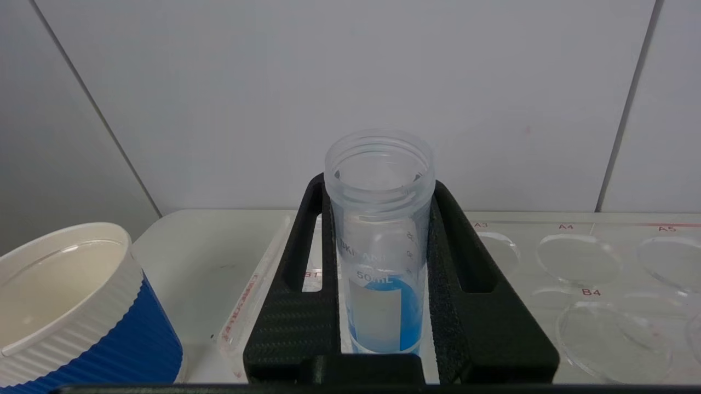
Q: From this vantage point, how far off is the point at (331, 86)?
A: 24.8 centimeters
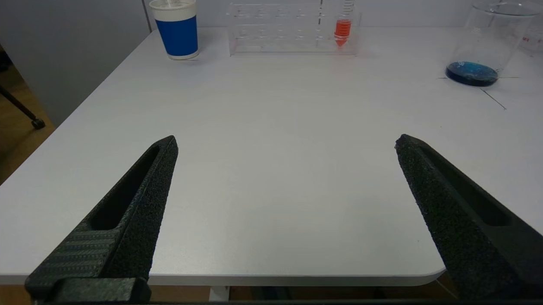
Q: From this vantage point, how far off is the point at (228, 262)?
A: 21.6 centimeters
